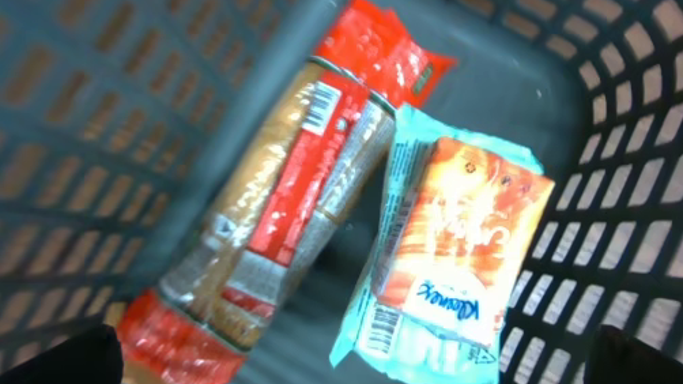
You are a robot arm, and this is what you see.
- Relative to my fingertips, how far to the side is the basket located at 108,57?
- 4 in left
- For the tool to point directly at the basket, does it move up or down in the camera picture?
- up
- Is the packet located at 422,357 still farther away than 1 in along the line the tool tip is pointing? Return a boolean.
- true
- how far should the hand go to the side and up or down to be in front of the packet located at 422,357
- 1 in right, then 3 in down
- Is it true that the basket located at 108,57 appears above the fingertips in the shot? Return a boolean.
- true
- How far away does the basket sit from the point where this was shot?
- approx. 8 in
